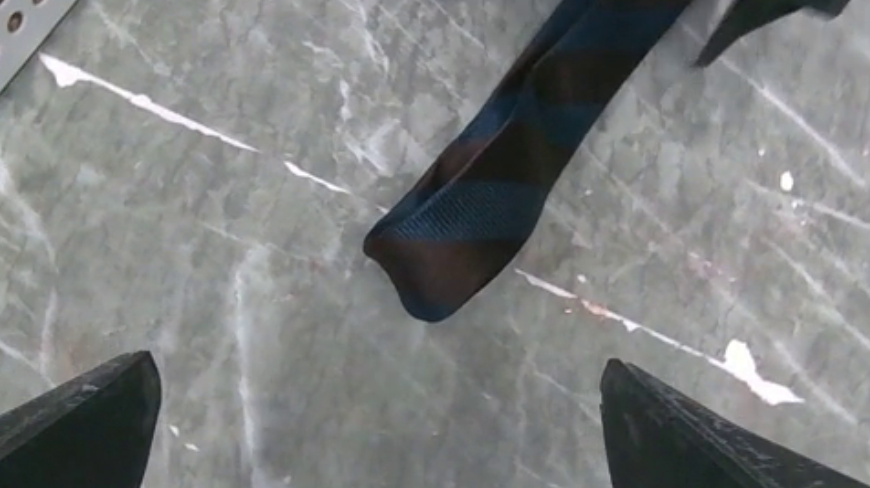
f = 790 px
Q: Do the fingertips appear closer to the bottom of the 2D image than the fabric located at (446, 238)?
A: yes
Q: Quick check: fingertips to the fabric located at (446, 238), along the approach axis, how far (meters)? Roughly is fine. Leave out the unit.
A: 0.10
